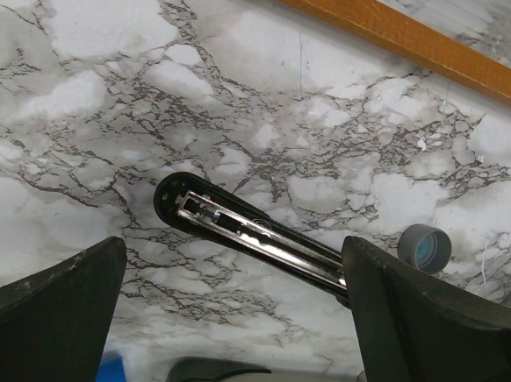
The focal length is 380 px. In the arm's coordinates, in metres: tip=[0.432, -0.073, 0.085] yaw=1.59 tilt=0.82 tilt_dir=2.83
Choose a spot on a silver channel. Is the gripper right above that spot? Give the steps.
Silver channel: at (205, 218)
Spot straight below the gripper: (206, 223)
Offset right in the picture ≈ -0.001 m
Offset up in the picture ≈ 0.003 m
Picture right, in the arm's axes = (cos(yaw), sin(yaw)) = (cos(1.59), sin(1.59)) = (-0.019, 1.000)
Picture up, in the arm's axes = (-sin(yaw), cos(yaw)) = (-1.000, -0.019)
Move = offset right · picture right + offset up · picture up = -0.001 · (-0.019, 1.000) + 0.003 · (-1.000, -0.019) = (-0.003, -0.001) m
New position = tip + move = (0.432, -0.073) + (-0.003, -0.001) = (0.429, -0.074) m
Distance to move = √((-0.003)² + (-0.001)²) = 0.003 m
Lined up (within 0.02 m)? 0.003 < 0.02, so yes
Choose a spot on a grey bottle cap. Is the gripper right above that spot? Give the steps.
Grey bottle cap: at (424, 244)
Spot straight below the gripper: (206, 223)
Offset right in the picture ≈ 0.149 m
Offset up in the picture ≈ -0.025 m
Picture right, in the arm's axes = (cos(yaw), sin(yaw)) = (cos(1.59), sin(1.59)) = (-0.019, 1.000)
Picture up, in the arm's axes = (-sin(yaw), cos(yaw)) = (-1.000, -0.019)
Move = offset right · picture right + offset up · picture up = 0.149 · (-0.019, 1.000) + (-0.025) · (-1.000, -0.019) = (0.022, 0.149) m
New position = tip + move = (0.432, -0.073) + (0.022, 0.149) = (0.454, 0.076) m
Distance to move = √(0.022² + 0.149²) = 0.151 m
Lined up (within 0.02 m)? 0.151 ≥ 0.02, so no
